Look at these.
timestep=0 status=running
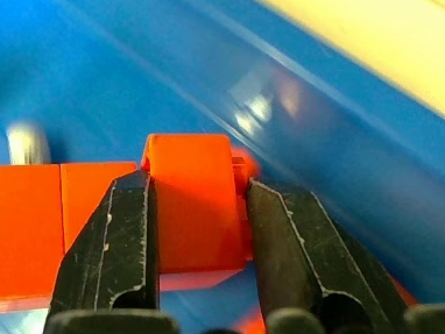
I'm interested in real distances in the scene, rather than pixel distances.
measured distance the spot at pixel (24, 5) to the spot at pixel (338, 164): 15.0 centimeters
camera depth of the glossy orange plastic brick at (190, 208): 10.5 centimeters
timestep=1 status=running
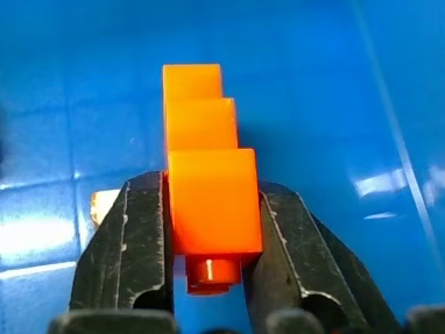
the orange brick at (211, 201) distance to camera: 8.8 centimeters
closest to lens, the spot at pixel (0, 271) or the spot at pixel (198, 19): the spot at pixel (0, 271)
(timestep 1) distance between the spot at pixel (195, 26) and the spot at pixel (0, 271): 10.8 centimeters
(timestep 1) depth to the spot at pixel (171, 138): 10.5 centimeters
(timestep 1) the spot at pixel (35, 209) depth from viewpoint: 13.8 centimeters
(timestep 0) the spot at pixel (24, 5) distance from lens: 18.8 centimeters
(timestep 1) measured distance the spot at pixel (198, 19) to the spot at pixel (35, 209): 9.0 centimeters
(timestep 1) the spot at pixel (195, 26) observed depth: 16.9 centimeters
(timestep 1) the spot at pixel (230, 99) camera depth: 11.2 centimeters
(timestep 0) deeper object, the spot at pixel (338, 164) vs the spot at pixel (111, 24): the spot at pixel (111, 24)
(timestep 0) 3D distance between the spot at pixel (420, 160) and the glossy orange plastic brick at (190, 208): 4.9 centimeters
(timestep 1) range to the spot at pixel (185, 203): 8.7 centimeters
